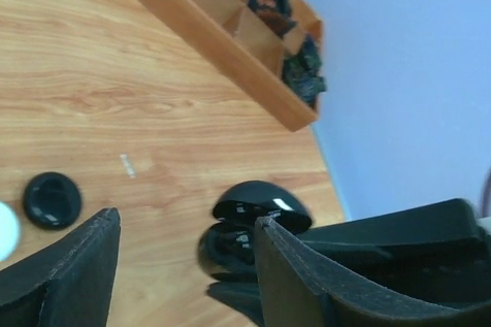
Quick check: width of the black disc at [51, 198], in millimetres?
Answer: 45
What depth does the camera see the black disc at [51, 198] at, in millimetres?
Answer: 318
